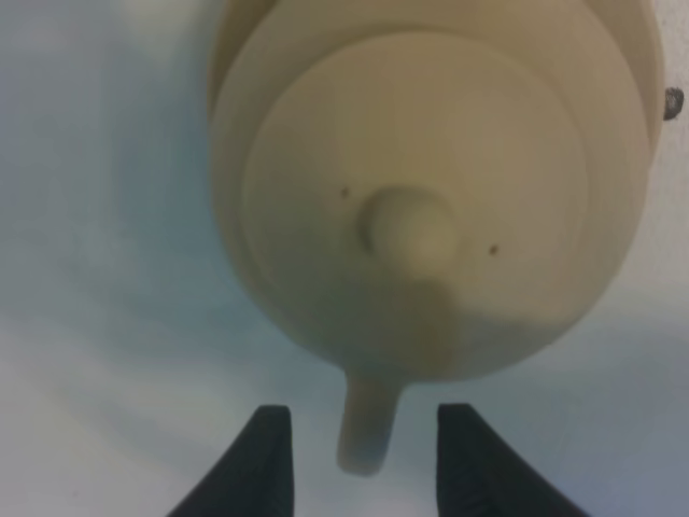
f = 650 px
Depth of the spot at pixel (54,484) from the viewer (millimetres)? ~243 mm
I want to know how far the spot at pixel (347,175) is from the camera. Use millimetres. ~110 mm
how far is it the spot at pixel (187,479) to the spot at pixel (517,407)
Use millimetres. ~116 mm
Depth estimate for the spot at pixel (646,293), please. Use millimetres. ~183 mm
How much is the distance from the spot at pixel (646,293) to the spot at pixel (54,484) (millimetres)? ~212 mm
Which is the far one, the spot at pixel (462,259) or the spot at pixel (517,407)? the spot at pixel (517,407)
